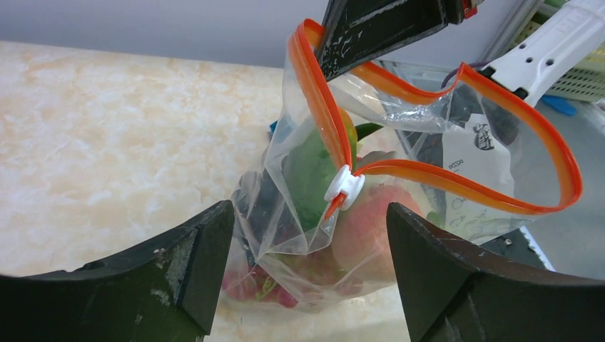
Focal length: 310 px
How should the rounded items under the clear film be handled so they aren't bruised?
Gently, without squeezing.
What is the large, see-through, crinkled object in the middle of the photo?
It is a clear plastic zip bag with several items inside.
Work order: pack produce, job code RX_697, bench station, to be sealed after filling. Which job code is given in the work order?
The job code is RX_697.
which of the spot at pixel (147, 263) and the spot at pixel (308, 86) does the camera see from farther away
The spot at pixel (308, 86).
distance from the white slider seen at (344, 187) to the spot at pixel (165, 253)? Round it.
0.06 m.
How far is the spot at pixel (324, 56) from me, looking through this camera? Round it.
0.19 m.
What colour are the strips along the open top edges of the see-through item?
Orange.
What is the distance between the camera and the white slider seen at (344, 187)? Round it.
0.11 m.
